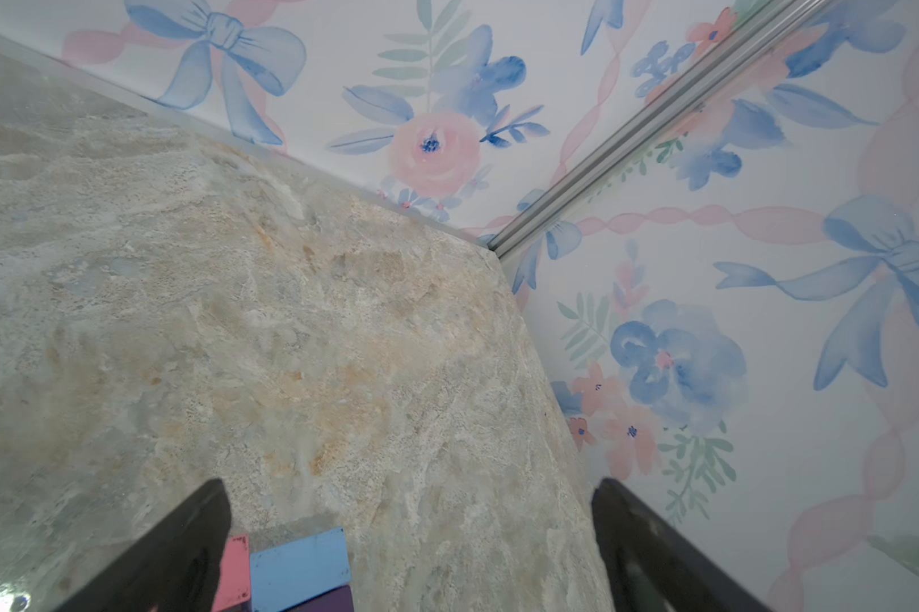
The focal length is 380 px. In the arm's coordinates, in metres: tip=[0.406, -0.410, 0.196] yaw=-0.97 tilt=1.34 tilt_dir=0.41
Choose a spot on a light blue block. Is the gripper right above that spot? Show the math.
Light blue block: at (298, 570)
Spot straight below the gripper: (188, 598)
Error right in the image ≈ 0.050 m
Error up in the image ≈ 0.015 m
Image right, in the arm's axes = (cos(yaw), sin(yaw)) = (cos(-0.97), sin(-0.97)) = (0.565, -0.825)
Image up, in the arm's axes = (-sin(yaw), cos(yaw)) = (0.825, 0.565)
Move = error right × image right + error up × image up = 0.050 × (0.565, -0.825) + 0.015 × (0.825, 0.565) = (0.041, -0.033) m
Goal = tip + move = (0.406, -0.410) + (0.041, -0.033) = (0.447, -0.443) m
Length of the move = √(0.041² + (-0.033)²) = 0.053 m
Lined up (within 0.02 m)? 0.053 ≥ 0.02, so no
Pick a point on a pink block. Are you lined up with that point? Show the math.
Pink block: at (234, 587)
Spot straight below the gripper: (188, 598)
Error right in the image ≈ 0.016 m
Error up in the image ≈ 0.005 m
Image right, in the arm's axes = (cos(yaw), sin(yaw)) = (cos(-0.97), sin(-0.97)) = (0.565, -0.825)
Image up, in the arm's axes = (-sin(yaw), cos(yaw)) = (0.825, 0.565)
Move = error right × image right + error up × image up = 0.016 × (0.565, -0.825) + 0.005 × (0.825, 0.565) = (0.013, -0.010) m
Goal = tip + move = (0.406, -0.410) + (0.013, -0.010) = (0.419, -0.420) m
Length of the move = √(0.013² + (-0.010)²) = 0.016 m
Lined up (within 0.02 m)? 0.016 < 0.02, so yes
